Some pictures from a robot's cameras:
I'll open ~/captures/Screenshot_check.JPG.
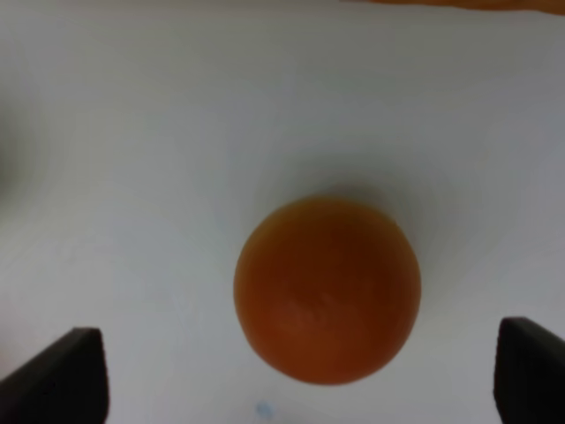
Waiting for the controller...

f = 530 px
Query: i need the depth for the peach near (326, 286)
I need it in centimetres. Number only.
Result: 17.8
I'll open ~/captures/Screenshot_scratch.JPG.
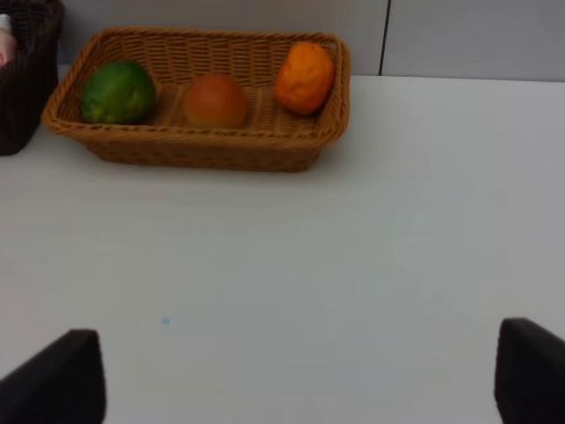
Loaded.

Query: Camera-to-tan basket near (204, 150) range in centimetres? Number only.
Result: 52.5
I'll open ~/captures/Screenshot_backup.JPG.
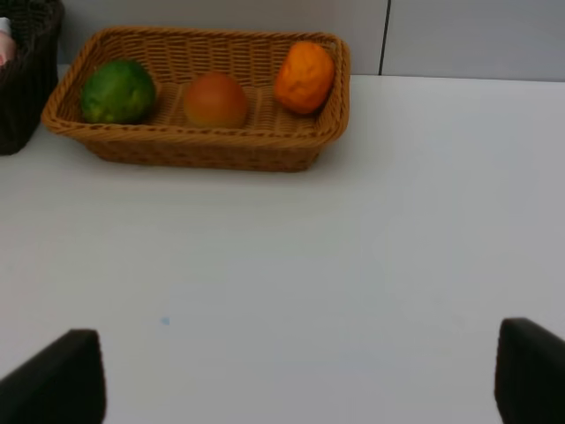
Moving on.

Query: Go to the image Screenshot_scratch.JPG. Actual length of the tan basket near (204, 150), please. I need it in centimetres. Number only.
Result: 30.0
